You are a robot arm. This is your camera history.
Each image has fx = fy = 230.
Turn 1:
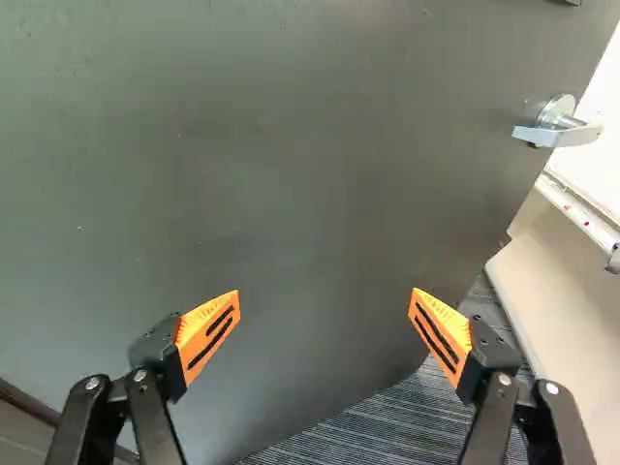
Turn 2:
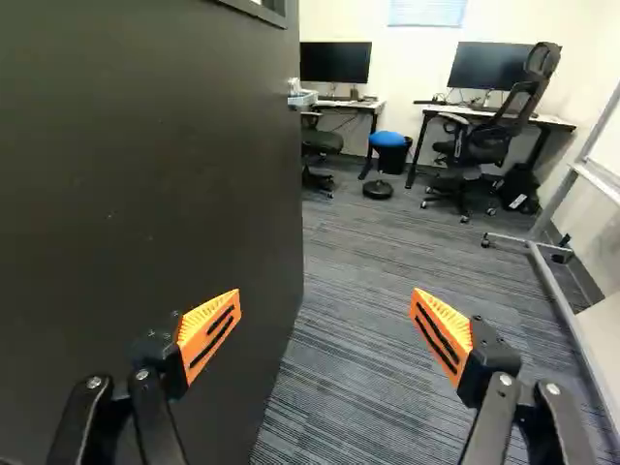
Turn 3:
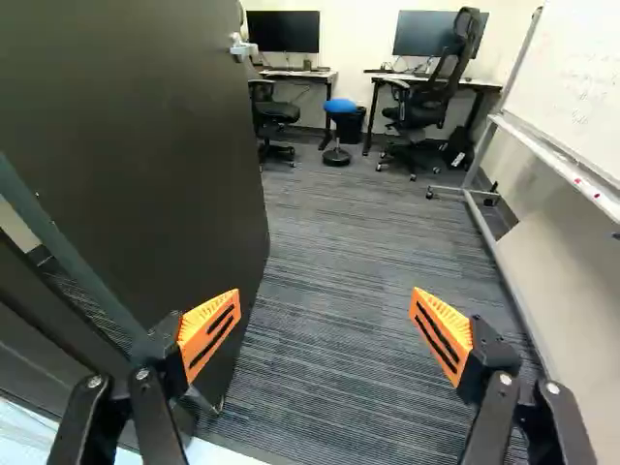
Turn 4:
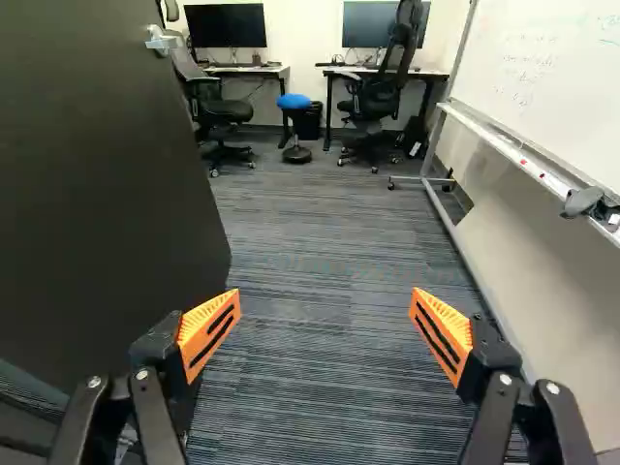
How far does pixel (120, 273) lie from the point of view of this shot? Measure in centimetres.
approx. 50.7 centimeters

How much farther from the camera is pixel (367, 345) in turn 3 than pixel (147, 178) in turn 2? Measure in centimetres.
77.5 centimeters

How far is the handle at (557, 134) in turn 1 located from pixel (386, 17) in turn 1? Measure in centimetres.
approx. 28.3 centimeters

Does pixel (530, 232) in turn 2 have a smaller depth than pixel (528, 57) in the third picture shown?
no

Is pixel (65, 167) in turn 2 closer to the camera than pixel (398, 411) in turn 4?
yes

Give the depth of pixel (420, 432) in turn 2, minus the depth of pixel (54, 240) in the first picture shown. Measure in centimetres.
63.6 centimeters

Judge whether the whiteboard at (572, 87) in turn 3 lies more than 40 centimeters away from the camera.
yes

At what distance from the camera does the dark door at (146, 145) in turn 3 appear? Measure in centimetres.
approx. 41.3 centimeters

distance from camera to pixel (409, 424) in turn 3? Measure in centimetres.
approx. 81.3 centimeters

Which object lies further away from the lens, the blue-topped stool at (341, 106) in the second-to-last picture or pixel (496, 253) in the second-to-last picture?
the blue-topped stool at (341, 106) in the second-to-last picture

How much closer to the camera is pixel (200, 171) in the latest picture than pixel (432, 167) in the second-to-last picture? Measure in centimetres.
157.6 centimeters

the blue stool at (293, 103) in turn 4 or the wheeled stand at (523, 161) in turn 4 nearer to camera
the wheeled stand

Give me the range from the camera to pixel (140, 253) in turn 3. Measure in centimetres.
approx. 42.4 centimeters

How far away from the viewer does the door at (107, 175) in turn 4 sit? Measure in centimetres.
approx. 47.6 centimeters

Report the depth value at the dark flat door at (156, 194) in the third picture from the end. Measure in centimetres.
approx. 26.4 centimeters

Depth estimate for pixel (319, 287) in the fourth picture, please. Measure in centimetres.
approx. 123.7 centimeters

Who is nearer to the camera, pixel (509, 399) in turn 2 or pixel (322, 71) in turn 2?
pixel (509, 399) in turn 2

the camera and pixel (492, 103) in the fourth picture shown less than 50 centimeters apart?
no

